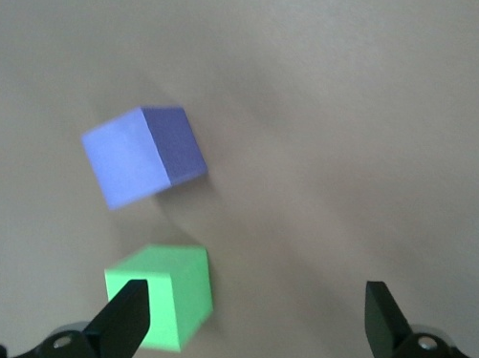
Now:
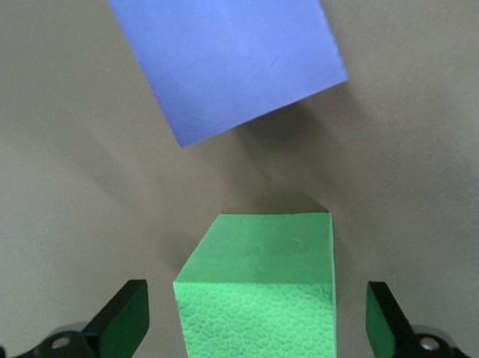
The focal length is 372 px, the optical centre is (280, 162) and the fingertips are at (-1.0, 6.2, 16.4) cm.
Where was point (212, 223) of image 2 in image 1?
[141, 248]
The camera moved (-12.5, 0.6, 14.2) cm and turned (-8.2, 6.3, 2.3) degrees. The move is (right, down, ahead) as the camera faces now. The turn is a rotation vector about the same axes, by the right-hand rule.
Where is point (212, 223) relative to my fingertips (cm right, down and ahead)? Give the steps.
Match in image 1: (141, 248)
Lens distortion: small
With the camera's turn undone = (141, 248) rotated by (8.2, -6.3, -2.3) degrees = (99, 202)
Shift in x = 99 - 212 = -113 px
Pixels from centre = 99 - 280 = -181 px
Depth = (focal length * move right - pixels from centre * move ahead) / shift = (372 * (-12.5) - (-181) * 14.2) / (-113) = (-4650 - (-2570.2)) / (-113) = -2079.8 / (-113) = 18.4 cm
Right of the camera = (x - centre x) * depth / focal length = (212 - 280) * 18.4 / 372 = -3.4 cm
Down from the camera = (y - centre y) * depth / focal length = (223 - 162) * 18.4 / 372 = 3.0 cm
Offset = (right, down, depth) - fingertips = (-3.4, 3.0, 18.4) - (-1.0, 6.2, 16.4) = (-2.4, -3.2, 2.0) cm
If I closed now, would that point be between the fingertips? no
